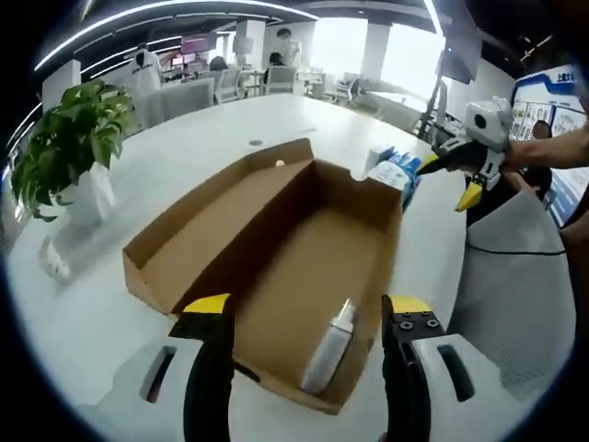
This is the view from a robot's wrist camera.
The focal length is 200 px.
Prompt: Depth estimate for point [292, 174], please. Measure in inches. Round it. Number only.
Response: 11

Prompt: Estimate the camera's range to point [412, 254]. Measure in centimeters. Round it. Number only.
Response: 29

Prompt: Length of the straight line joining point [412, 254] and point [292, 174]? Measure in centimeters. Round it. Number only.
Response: 24

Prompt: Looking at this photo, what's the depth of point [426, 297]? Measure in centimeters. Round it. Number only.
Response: 24

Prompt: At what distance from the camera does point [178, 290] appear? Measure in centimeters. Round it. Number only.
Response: 14

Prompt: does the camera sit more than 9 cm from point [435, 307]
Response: yes

